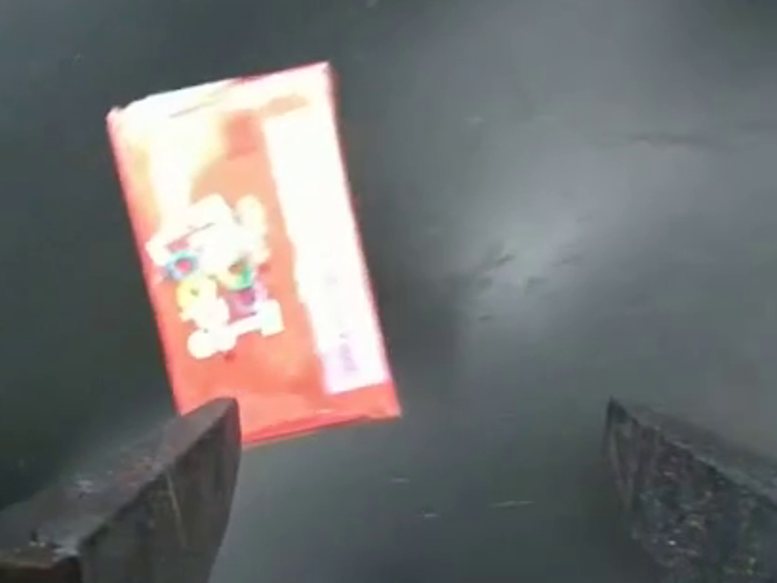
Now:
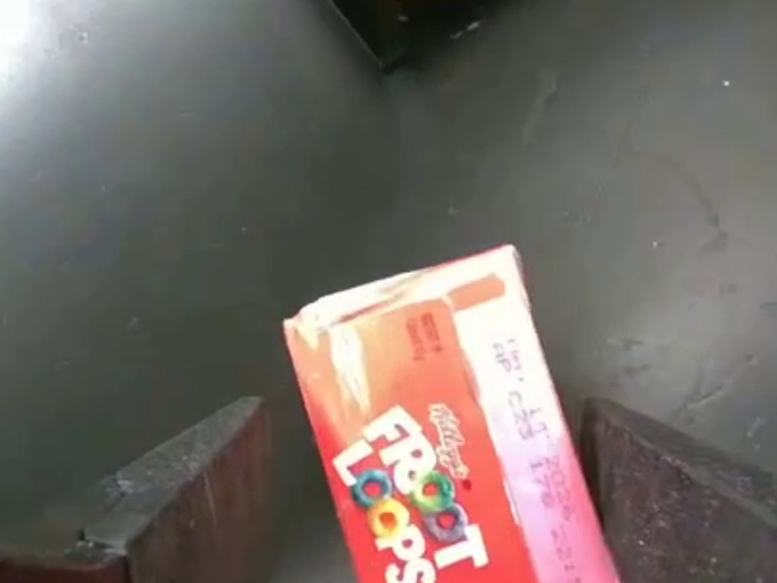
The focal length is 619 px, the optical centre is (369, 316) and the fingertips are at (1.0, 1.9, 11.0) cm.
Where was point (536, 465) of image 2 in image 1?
[327, 256]
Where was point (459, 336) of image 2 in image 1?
[269, 141]
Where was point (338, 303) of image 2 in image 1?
[163, 103]
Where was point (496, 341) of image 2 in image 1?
[302, 153]
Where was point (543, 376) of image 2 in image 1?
[341, 182]
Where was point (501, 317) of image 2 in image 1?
[307, 132]
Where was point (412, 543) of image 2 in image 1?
[214, 315]
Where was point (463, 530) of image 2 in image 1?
[260, 305]
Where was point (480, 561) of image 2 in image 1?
[271, 330]
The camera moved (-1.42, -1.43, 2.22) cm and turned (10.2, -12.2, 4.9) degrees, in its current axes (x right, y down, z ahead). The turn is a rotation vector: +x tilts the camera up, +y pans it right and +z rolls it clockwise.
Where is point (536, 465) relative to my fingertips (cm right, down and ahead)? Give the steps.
In image 1: (327, 256)
Lens distortion: small
With the camera's turn undone = (327, 256) rotated by (-10.2, 12.2, -4.9) degrees = (459, 365)
Parallax in y = 365 - 465 = -100 px
Pixels from centre = 365 - 316 = 49 px
Depth = (focal length × move down - pixels from centre × move ahead) / parallax = (619 × (-1.43) - 49 × 2.22) / (-100) = (-885.17 - 108.78) / (-100) = -993.95 / (-100) = 9.9 cm
Right of the camera = (x - centre x) × depth / focal length = (536 - 369) × 9.9 / 619 = 2.7 cm
Down from the camera = (y - centre y) × depth / focal length = (465 - 316) × 9.9 / 619 = 2.4 cm
From the fingertips = (right, down, depth) - fingertips = (2.7, 2.4, 9.9) - (1.0, 1.9, 11.0) = (1.7, 0.5, -1.1) cm
Is that point where the fingertips would close? yes
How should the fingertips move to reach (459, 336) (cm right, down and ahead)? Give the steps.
In image 1: (269, 141)
Lens distortion: small
With the camera's turn undone = (269, 141) rotated by (-10.2, 12.2, -4.9) degrees = (394, 260)
Parallax in y = 260 - 336 = -76 px
Pixels from centre = 260 - 316 = -56 px
Depth = (focal length × move down - pixels from centre × move ahead) / parallax = (619 × (-1.43) - (-56) × 2.22) / (-76) = (-885.17 - (-124.32)) / (-76) = -760.85 / (-76) = 10.0 cm
Right of the camera = (x - centre x) × depth / focal length = (459 - 369) × 10.0 / 619 = 1.5 cm
Down from the camera = (y - centre y) × depth / focal length = (336 - 316) × 10.0 / 619 = 0.3 cm
From the fingertips = (right, down, depth) - fingertips = (1.5, 0.3, 10.0) - (1.0, 1.9, 11.0) = (0.5, -1.6, -1.0) cm
Is that point where the fingertips would close? no
